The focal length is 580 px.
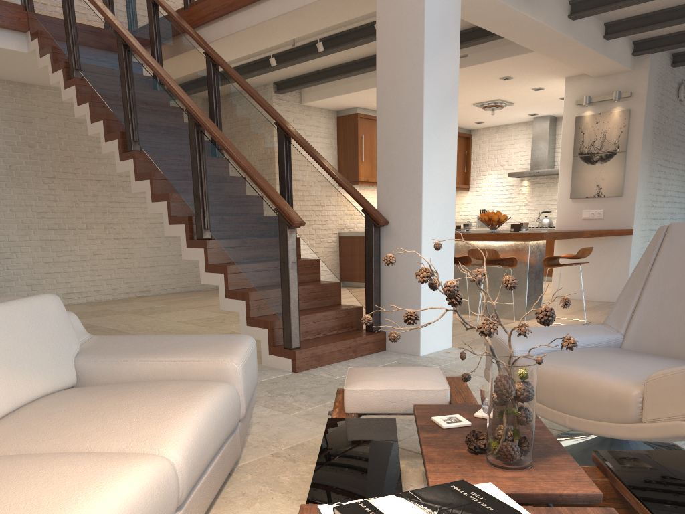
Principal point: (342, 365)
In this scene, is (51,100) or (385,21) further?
(51,100)

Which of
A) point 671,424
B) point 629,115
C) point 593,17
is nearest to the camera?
point 671,424

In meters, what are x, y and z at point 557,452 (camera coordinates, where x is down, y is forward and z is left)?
(0.24, 1.61, -0.59)

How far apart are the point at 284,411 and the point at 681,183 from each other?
7.87 metres

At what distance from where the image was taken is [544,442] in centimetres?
168

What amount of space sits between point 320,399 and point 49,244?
20.4 feet

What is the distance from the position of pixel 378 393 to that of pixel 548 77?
273 inches

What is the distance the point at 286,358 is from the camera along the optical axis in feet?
13.7

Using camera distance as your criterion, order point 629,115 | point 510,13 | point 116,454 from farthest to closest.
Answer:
1. point 629,115
2. point 510,13
3. point 116,454

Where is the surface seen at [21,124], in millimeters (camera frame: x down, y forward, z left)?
(-3108, 7506, 4137)

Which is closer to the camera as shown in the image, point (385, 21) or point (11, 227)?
point (385, 21)

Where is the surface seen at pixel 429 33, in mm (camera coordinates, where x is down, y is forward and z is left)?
(-2330, 4095, -608)

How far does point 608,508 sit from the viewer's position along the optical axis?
1.29 meters

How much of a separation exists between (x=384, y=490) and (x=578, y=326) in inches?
69.1

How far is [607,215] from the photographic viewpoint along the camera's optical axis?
7.40 m

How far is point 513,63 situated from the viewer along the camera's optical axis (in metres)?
6.75

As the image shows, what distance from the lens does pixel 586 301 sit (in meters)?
7.62

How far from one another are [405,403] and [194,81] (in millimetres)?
5021

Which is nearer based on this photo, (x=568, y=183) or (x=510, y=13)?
(x=510, y=13)

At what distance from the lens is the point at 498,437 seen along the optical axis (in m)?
1.48

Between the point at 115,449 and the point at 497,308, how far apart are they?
533 cm

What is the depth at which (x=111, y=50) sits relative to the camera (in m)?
5.14

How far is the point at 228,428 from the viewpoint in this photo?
2.20 meters
